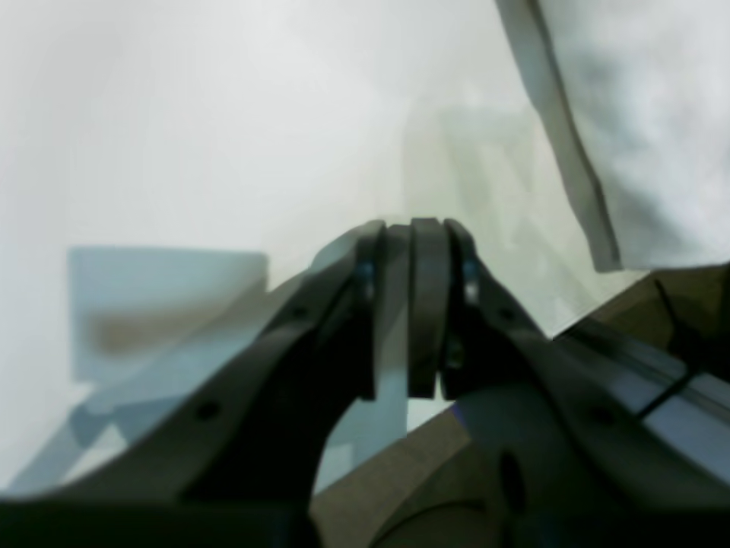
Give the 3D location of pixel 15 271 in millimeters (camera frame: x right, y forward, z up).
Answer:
(-79, 104, 1)

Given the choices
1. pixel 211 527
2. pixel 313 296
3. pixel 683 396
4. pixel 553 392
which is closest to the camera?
pixel 211 527

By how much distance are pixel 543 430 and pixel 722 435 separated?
0.142m

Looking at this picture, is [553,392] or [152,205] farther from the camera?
[152,205]

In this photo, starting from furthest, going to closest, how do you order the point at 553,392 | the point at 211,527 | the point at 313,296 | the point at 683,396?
1. the point at 683,396
2. the point at 313,296
3. the point at 553,392
4. the point at 211,527

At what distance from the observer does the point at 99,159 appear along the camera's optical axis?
0.101m

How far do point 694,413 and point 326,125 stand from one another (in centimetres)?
18.2

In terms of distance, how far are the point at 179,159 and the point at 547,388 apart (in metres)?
0.096

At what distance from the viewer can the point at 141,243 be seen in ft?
0.360

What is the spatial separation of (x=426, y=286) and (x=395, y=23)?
7.2 centimetres

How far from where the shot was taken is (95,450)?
4.79 inches

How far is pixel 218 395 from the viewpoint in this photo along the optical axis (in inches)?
2.62

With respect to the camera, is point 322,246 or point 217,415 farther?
point 322,246

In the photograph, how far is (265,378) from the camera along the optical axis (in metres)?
0.069

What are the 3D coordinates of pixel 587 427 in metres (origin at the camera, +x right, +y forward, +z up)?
(0.032, 0.056, -0.022)

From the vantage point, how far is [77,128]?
98 mm

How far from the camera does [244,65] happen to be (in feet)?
0.336

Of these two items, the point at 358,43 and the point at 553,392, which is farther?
the point at 358,43

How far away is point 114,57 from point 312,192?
51 mm

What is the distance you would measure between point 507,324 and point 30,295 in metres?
0.110

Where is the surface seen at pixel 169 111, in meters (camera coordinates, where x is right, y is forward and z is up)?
(-0.044, 0.101, 0.037)

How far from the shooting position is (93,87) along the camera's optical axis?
0.096m

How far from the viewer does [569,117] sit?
133 millimetres
